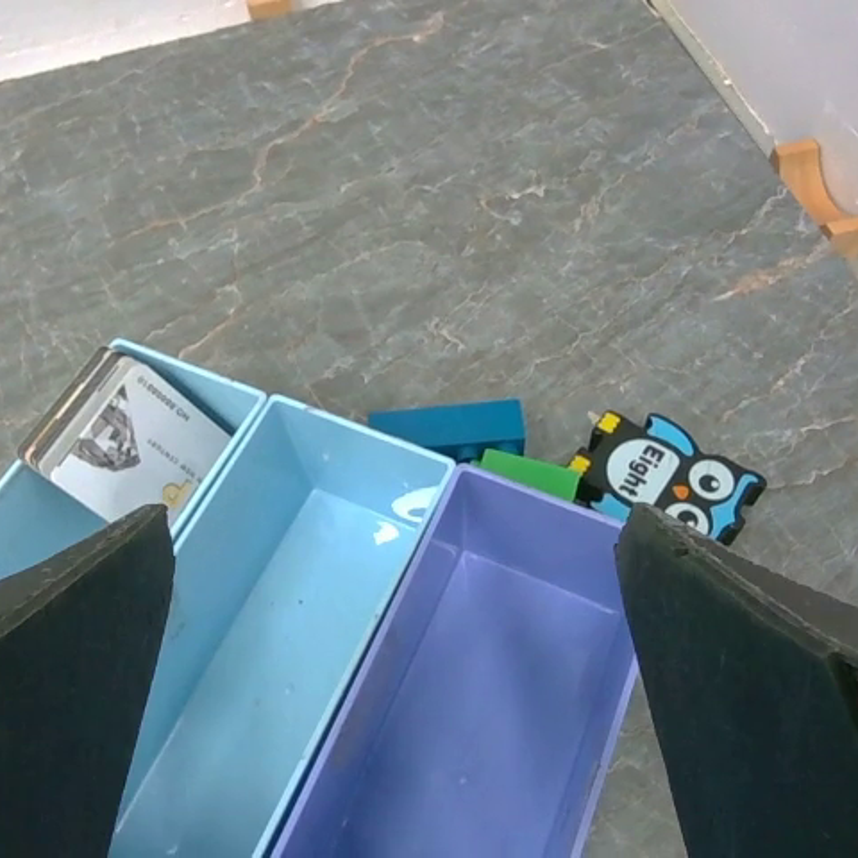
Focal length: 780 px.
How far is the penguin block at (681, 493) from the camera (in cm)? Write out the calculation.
Physical span ~ 6.7 cm
Edge pixels: (591, 440), (740, 529)
Span in the image = sqrt((740 - 591)**2 + (529 - 440)**2) = 174 px
Distance from the camera = focal length * physical span / span in the image = 780 * 6.7 / 174 = 30.0 cm
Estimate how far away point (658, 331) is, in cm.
36.9
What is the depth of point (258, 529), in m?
0.301
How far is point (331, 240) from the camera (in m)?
0.420
